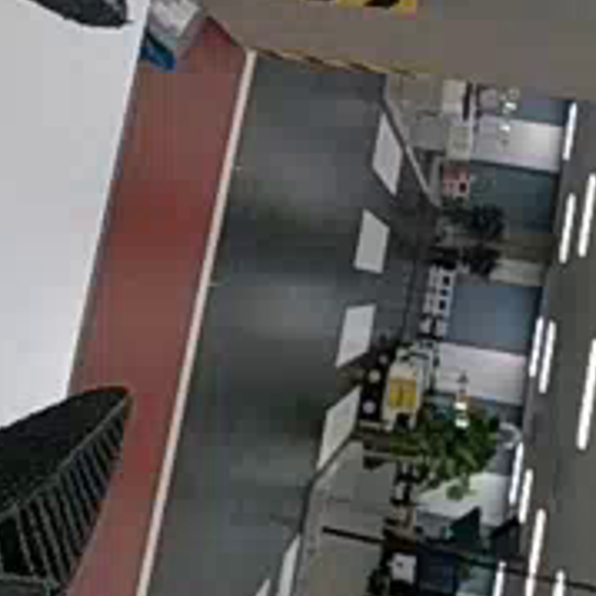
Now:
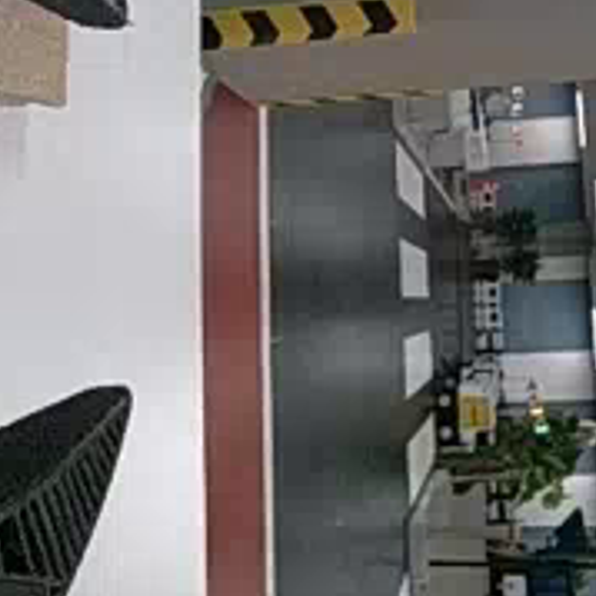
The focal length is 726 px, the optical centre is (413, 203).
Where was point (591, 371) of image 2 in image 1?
[523, 376]
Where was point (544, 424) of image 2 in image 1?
[465, 419]
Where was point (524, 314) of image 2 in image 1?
[472, 308]
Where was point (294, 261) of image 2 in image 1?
[251, 211]
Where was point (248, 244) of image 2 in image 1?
[206, 185]
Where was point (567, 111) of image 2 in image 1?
[558, 121]
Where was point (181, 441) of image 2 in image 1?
[40, 391]
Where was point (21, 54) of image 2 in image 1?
out of view
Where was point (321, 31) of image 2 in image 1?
out of view
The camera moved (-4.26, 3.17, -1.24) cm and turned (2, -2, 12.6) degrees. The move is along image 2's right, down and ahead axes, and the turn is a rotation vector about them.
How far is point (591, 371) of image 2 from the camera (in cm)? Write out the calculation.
Match in image 1: (523, 376)
Lens distortion: small
Without the rotation = (523, 376) rotated by (-2, 2, -12.6) degrees = (588, 373)
Parallax in x = 588 - 591 = -3 px, too small to triangulate
Depth by eye ≈ 1278.2 cm
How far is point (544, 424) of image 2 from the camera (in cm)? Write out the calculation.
Match in image 1: (465, 419)
Lens distortion: small
Without the rotation = (465, 419) rotated by (-2, 2, -12.6) degrees = (540, 428)
Parallax in x = 540 - 544 = -4 px, too small to triangulate
Depth by eye ≈ 914.6 cm
